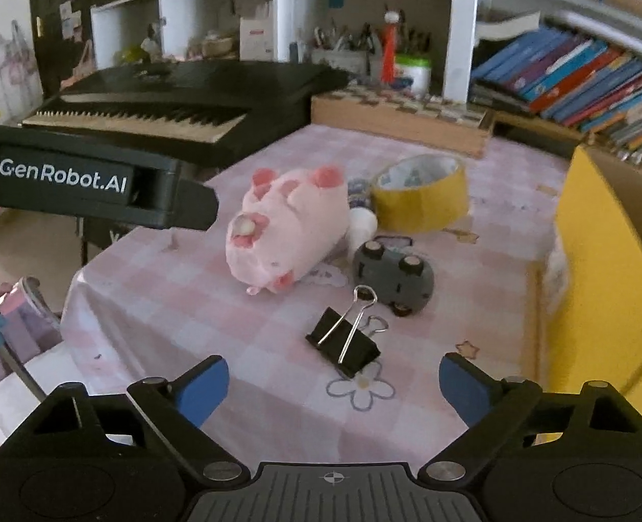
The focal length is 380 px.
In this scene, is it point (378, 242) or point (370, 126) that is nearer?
point (378, 242)

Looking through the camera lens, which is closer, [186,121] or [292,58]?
[186,121]

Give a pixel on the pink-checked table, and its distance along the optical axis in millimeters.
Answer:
(212, 303), 274 millimeters

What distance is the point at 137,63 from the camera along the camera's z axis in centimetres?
102.4

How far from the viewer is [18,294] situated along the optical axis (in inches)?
26.84

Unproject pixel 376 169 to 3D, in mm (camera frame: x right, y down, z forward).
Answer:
(68, -114, 462)

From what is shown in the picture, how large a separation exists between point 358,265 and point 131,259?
0.665 feet

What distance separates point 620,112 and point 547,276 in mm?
544

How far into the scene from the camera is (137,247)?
329mm

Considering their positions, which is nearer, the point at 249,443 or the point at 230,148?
the point at 249,443

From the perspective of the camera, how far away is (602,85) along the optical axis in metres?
0.51

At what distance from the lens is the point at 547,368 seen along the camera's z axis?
0.21 metres

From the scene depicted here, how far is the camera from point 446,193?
31.2 centimetres

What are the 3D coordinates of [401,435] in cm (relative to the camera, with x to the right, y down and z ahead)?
(4.4, 9.7, 19.2)

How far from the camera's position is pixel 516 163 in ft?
1.66

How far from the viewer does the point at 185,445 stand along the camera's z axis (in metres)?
0.06

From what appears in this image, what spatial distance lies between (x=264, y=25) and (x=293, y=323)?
81.2cm

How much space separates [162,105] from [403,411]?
2.383 feet
